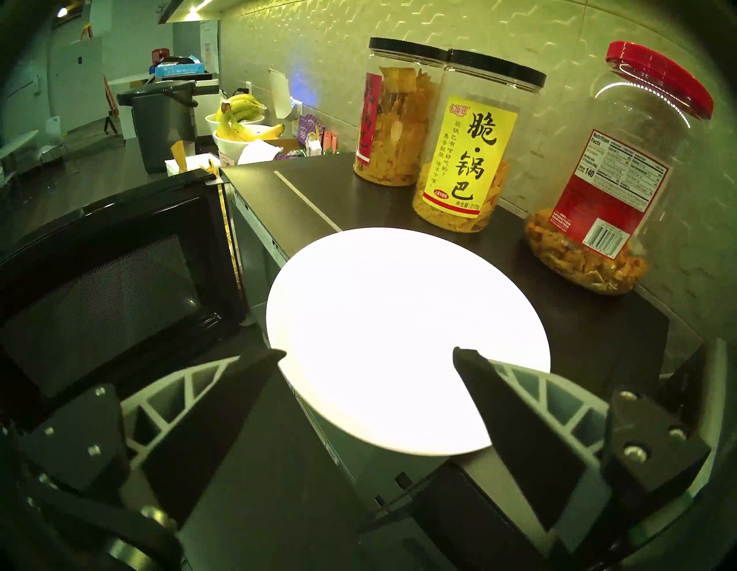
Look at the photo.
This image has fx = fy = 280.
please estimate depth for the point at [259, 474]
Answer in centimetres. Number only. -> 35
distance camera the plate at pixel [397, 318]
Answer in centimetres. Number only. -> 21
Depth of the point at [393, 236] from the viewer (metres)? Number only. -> 0.25
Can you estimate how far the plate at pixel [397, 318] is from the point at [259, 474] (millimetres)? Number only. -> 332
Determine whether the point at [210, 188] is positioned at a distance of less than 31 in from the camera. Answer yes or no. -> Yes
